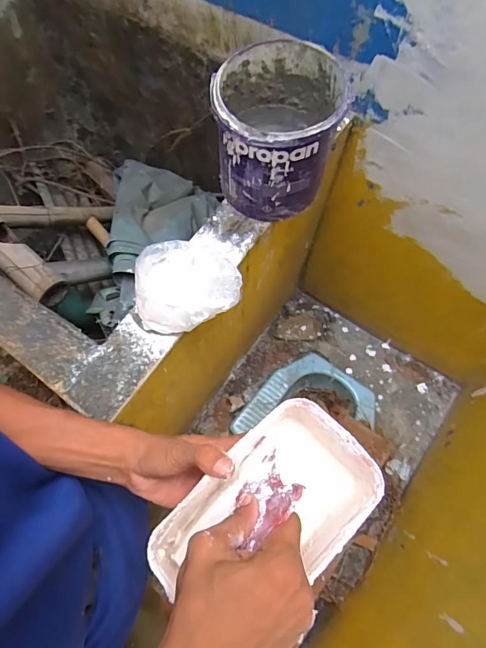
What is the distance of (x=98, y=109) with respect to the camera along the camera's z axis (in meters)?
1.309

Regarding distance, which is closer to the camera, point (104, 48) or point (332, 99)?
point (332, 99)

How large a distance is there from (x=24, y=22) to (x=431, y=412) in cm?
156.6

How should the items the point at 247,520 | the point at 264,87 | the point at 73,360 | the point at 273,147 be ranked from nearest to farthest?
1. the point at 247,520
2. the point at 273,147
3. the point at 73,360
4. the point at 264,87

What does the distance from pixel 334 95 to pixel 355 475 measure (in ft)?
1.782

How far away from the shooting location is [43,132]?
1.207 m

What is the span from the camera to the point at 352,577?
1.131 meters

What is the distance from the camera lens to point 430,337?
1276 millimetres

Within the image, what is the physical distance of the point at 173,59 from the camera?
37.48 inches

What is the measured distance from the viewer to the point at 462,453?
110.7 centimetres

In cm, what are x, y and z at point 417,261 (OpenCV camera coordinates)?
(42.0, -15.0, 104.4)

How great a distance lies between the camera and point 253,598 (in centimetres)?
23.0

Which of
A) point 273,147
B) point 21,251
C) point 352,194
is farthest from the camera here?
point 352,194

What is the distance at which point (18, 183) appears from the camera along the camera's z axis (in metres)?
1.164

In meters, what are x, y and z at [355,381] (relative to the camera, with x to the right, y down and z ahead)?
(0.359, 0.193, 1.362)

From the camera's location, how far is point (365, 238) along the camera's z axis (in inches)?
42.20

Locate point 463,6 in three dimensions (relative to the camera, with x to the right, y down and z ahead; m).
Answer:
(0.290, -0.422, 0.582)

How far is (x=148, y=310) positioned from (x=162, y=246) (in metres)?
0.107

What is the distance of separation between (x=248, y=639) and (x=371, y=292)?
115.3 cm

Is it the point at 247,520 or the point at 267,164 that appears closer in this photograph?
the point at 247,520

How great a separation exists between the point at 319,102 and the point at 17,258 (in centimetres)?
62.4

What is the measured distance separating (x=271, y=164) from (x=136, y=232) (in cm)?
45.3

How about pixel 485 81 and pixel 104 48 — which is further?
pixel 104 48
